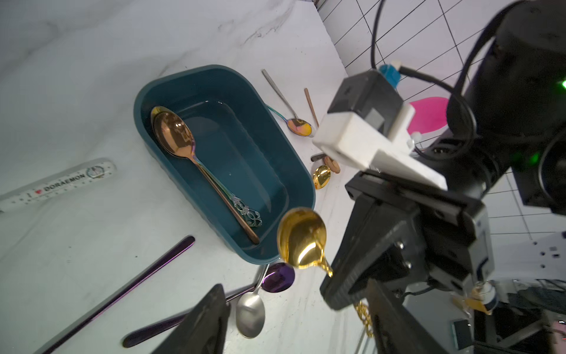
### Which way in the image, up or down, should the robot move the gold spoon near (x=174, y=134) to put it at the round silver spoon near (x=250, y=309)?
down

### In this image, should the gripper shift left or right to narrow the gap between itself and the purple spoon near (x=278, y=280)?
left

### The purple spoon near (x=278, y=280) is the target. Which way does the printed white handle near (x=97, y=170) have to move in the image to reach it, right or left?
right

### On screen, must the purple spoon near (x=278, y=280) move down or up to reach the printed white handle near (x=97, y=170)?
up

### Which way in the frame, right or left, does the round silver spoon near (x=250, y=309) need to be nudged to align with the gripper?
right

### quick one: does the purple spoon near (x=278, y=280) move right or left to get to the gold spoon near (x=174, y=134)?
left

